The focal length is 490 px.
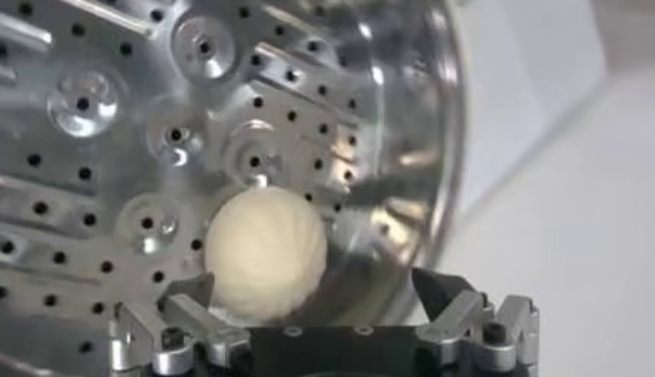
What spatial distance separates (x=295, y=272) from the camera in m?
0.263

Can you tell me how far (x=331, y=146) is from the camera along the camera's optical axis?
0.320 metres

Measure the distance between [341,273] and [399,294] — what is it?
0.141 ft

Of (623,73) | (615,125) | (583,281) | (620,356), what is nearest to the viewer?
(620,356)

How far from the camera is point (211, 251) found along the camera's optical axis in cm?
26.3

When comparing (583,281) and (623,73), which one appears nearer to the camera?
(583,281)

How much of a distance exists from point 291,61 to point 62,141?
0.456 ft

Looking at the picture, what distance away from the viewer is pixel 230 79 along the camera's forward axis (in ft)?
0.921

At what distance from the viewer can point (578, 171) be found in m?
0.598

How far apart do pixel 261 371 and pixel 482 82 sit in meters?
0.516

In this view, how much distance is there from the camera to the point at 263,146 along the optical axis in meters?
0.296

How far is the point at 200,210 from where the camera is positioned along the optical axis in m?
0.281

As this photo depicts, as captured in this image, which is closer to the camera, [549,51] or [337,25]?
[337,25]

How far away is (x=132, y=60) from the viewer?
0.251 metres

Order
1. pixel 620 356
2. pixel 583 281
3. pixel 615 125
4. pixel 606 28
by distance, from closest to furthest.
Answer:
pixel 620 356
pixel 583 281
pixel 615 125
pixel 606 28

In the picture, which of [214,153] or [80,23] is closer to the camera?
[80,23]

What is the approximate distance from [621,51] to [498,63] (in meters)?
0.288

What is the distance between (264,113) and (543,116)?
18.70 inches

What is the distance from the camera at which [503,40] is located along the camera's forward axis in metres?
0.593

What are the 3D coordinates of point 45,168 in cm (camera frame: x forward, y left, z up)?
(23.6, 14.3, 1.0)

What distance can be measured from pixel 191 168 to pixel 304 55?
0.100 metres

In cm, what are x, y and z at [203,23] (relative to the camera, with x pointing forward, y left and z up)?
(26.8, 7.0, 9.3)

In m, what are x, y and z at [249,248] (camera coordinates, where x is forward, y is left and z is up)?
(0.256, 0.041, -0.031)
